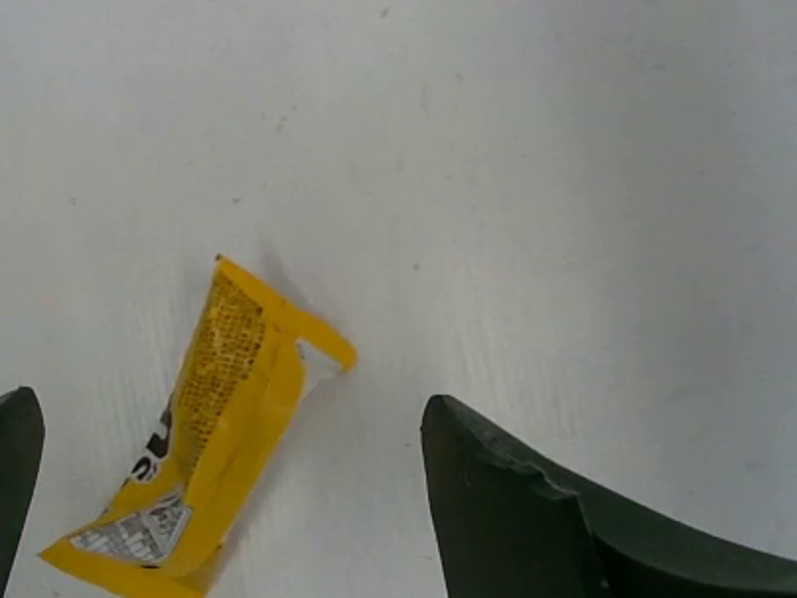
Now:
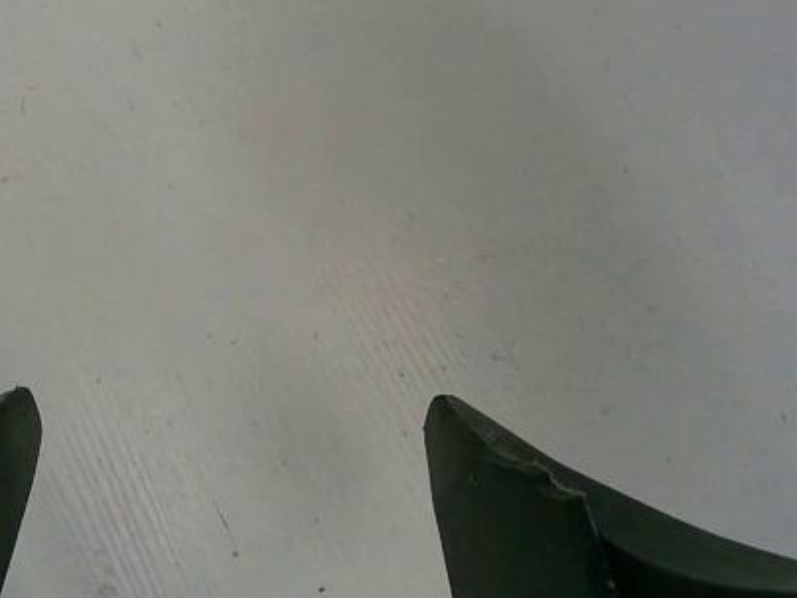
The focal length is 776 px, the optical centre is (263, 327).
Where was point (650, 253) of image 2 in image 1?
out of view
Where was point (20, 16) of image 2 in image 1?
[313, 10]
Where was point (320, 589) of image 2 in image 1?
out of view
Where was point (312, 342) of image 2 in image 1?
hidden
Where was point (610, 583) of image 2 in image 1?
on the gripper
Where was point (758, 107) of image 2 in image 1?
out of view
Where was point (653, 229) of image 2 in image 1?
out of view
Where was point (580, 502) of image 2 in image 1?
on the gripper
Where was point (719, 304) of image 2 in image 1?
out of view
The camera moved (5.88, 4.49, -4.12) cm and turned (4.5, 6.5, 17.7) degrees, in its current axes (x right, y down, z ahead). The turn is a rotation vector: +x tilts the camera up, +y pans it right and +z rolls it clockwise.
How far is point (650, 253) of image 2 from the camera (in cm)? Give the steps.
In image 1: out of view, so can't triangulate
Depth by eye: about 30.9 cm
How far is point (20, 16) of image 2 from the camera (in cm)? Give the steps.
In image 1: (313, 10)
Lens distortion: small
With the camera's turn undone = (313, 10) rotated by (-4.5, -6.5, -17.7) degrees = (139, 90)
Shift in x = 139 - 20 = 119 px
Pixels from centre = 139 - 263 = -124 px
Depth = (focal length * move right - pixels from centre * move ahead) / shift = (776 * 5.88 - (-124) * (-4.12)) / 119 = (4562.88 - 510.88) / 119 = 4052 / 119 = 34.1 cm
